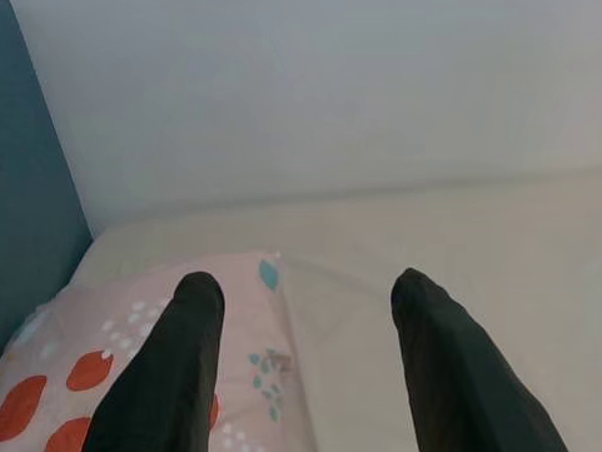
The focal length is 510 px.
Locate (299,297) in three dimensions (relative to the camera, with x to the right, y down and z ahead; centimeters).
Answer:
(-0.3, 10.8, 77.7)

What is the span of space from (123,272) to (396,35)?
2.009 feet

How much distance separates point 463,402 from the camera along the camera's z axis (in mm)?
73

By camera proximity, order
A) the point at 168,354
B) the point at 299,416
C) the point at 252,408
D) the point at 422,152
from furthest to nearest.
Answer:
the point at 422,152, the point at 299,416, the point at 252,408, the point at 168,354

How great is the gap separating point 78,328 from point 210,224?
0.41m

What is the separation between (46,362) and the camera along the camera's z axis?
1.706ft

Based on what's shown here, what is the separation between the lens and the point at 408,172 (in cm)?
99.6

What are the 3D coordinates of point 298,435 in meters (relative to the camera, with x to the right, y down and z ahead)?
(-0.003, 0.238, 0.587)

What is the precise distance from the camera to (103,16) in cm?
82.4

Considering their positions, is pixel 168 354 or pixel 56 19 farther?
pixel 56 19

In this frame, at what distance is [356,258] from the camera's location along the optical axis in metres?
0.83

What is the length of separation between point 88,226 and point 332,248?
497 mm

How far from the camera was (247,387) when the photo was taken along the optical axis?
0.50 meters

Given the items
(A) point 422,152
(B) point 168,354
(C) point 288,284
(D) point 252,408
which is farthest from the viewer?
(A) point 422,152

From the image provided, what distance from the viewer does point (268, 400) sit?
20.33 inches

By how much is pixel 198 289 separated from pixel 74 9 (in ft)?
2.90

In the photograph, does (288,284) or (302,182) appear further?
(302,182)

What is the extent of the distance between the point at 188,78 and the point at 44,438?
63.1 cm

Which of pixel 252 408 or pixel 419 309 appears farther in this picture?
pixel 252 408

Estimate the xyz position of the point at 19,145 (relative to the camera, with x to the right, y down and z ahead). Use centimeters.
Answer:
(-43.8, -12.5, 76.2)

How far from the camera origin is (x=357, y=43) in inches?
34.39

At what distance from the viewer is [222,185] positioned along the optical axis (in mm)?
981

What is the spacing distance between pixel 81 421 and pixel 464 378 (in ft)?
1.50
